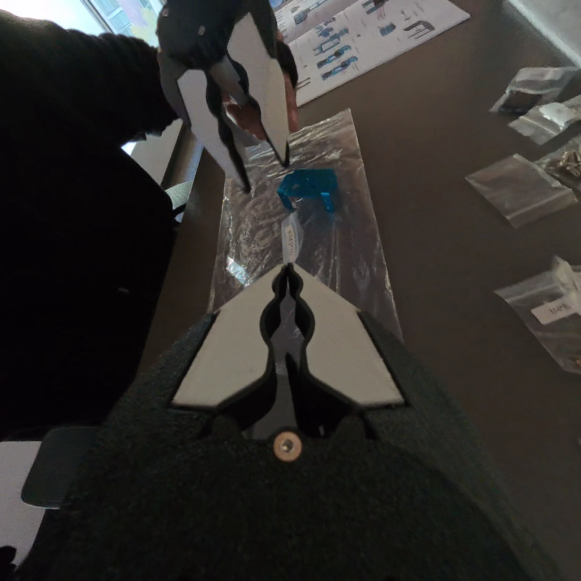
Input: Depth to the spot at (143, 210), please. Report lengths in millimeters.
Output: around 380mm
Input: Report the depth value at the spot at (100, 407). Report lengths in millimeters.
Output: around 334mm
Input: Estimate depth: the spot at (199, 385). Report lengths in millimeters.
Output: around 68mm
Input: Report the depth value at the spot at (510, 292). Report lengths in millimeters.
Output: around 159mm
